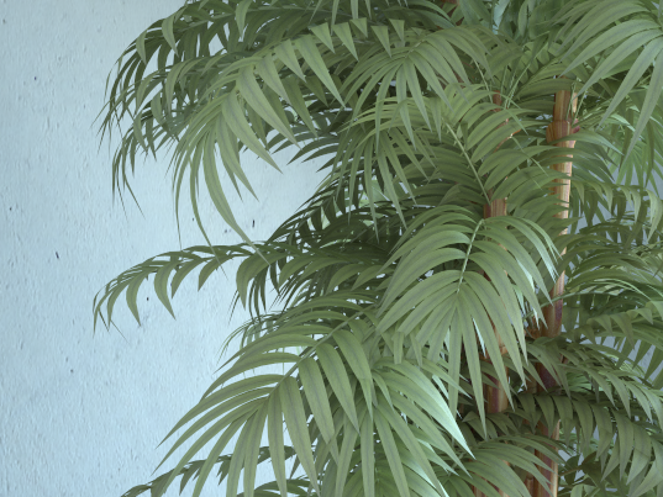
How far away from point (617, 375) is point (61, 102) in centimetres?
130

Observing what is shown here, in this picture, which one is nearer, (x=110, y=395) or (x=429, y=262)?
(x=429, y=262)

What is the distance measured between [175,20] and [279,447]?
0.49 m

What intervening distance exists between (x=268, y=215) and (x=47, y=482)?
0.74 m

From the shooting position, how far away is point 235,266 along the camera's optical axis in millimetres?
2323

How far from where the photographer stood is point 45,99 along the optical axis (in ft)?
6.80

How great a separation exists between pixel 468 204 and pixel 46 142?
1106 mm

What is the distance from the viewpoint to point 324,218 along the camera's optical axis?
156 cm

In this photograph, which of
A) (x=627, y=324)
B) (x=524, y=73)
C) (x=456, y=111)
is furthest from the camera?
(x=524, y=73)

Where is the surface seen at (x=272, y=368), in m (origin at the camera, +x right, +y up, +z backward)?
(-0.13, -0.26, -2.37)

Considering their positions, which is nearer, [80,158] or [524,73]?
[524,73]

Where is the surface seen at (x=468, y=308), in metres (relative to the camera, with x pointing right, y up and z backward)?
(0.12, -0.05, -0.98)

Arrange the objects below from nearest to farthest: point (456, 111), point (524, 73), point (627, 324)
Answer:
point (456, 111) < point (627, 324) < point (524, 73)

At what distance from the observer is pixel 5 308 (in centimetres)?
200

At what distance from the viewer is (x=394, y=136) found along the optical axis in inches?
42.9

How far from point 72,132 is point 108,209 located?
165mm

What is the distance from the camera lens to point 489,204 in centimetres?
121

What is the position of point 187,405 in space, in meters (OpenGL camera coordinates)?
(-0.30, -0.32, -2.23)

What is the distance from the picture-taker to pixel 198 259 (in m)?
1.11

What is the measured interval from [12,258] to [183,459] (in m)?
1.24

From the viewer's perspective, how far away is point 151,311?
2.19 meters

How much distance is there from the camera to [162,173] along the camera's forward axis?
2.22 meters

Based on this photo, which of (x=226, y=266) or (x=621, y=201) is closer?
(x=621, y=201)
